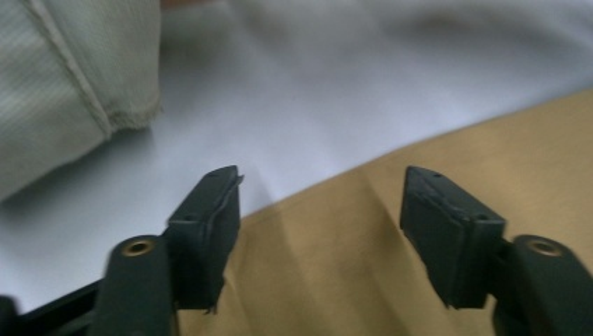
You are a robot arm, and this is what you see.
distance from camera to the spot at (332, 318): 10.3 centimetres
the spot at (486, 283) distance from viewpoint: 6.9 centimetres
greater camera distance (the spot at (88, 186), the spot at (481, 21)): the spot at (481, 21)
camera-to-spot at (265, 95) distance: 13.7 centimetres
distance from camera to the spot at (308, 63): 14.4 centimetres
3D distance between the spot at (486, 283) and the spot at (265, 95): 10.7 centimetres
